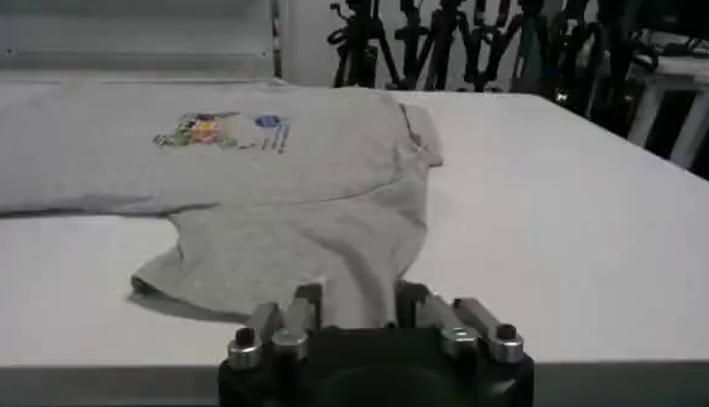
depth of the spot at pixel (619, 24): 122.2 cm.
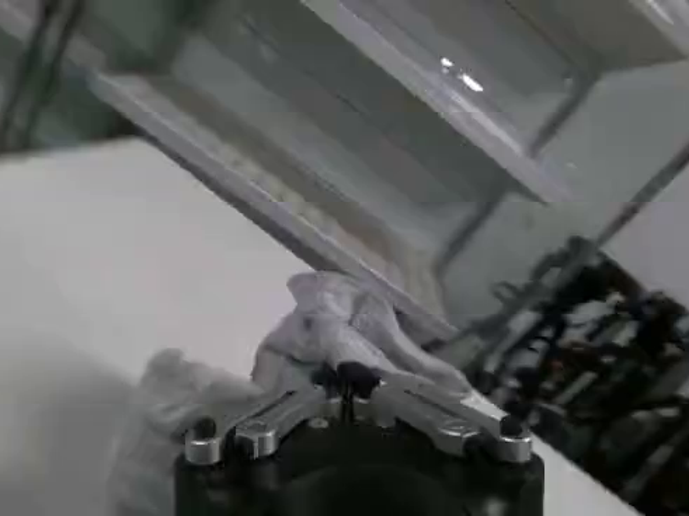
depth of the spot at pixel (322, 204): 115.2 cm.
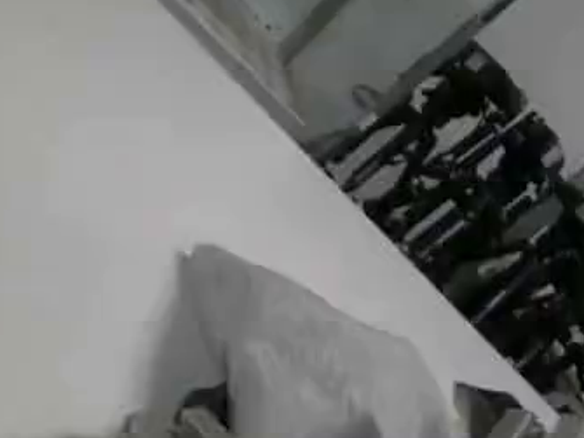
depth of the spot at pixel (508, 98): 103.6 cm.
